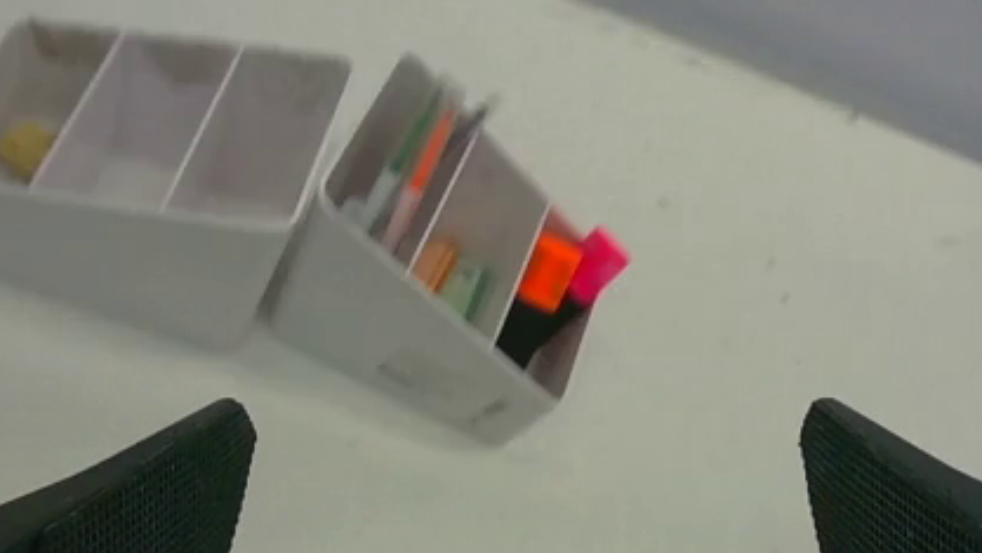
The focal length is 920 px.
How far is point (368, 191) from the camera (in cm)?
44.5
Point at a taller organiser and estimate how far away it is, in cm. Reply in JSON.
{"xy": [359, 304], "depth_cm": 41.6}
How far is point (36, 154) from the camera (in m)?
0.437
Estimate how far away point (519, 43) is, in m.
0.640
